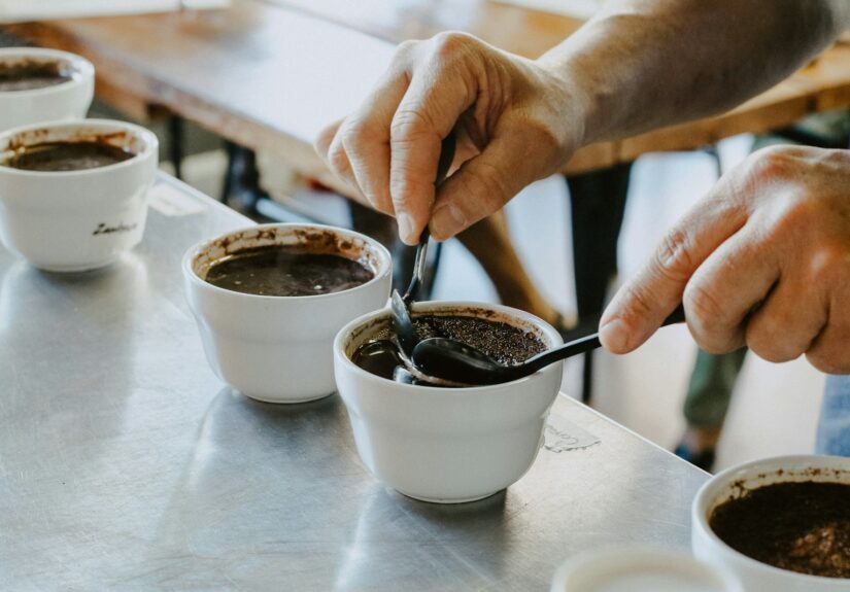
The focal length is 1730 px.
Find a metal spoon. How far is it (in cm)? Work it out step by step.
Location: (489, 369)
Edge pixels: (415, 367), (683, 321)
Apparent size = √((683 − 415)² + (367 − 321)²) = 272 px
Actual size ≈ 11.3 cm
Distance from the camera = focal length × actual size / apparent size = 1730 × 11.3 / 272 = 71.9 cm
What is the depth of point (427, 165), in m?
0.812
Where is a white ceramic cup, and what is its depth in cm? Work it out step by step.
Location: (445, 417)
Edge pixels: (346, 405), (542, 425)
Apparent size = √((542 − 346)² + (425 − 405)²) = 197 px
Actual size ≈ 8.2 cm
Distance from the camera = focal length × actual size / apparent size = 1730 × 8.2 / 197 = 72.0 cm
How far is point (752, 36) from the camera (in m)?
1.003
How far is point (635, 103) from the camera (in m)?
0.962
